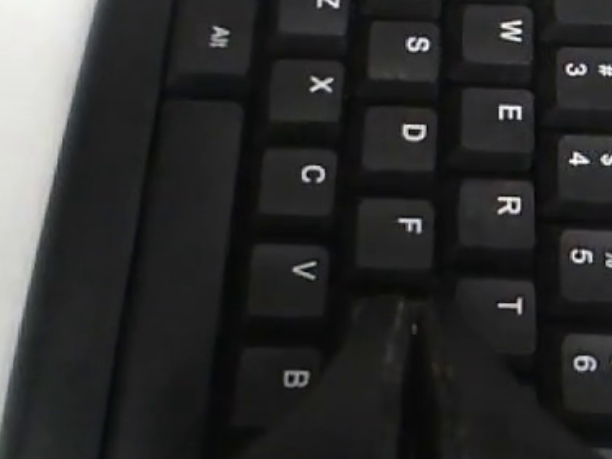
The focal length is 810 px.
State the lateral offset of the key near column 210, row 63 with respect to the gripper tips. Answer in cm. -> Left: 4.0 cm
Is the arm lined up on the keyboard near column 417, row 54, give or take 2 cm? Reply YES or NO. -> NO
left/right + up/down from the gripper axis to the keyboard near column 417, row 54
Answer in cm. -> Right: 0.2 cm, then up: 3.8 cm
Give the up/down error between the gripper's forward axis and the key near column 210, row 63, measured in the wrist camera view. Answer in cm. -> Up: 3.7 cm
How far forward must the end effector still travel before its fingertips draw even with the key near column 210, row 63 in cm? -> 5.9 cm
